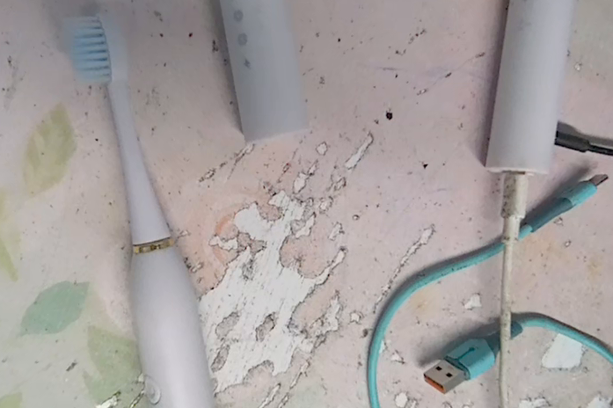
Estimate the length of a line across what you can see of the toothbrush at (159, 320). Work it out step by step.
True size ≈ 2.2 cm
Edges: (135, 325), (198, 312)
Apparent size = sqrt((198 - 135)^2 + (325 - 312)^2) = 64 px
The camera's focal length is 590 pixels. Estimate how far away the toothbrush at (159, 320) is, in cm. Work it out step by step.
Distance from the camera = focal length * true size / apparent size = 590 * 2.2 / 64 = 20.3 cm
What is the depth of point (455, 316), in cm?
25.7
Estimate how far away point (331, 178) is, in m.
0.238
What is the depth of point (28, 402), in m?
0.217
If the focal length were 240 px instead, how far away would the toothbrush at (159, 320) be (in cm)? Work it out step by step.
Distance from the camera = focal length * true size / apparent size = 240 * 2.2 / 64 = 8.2 cm
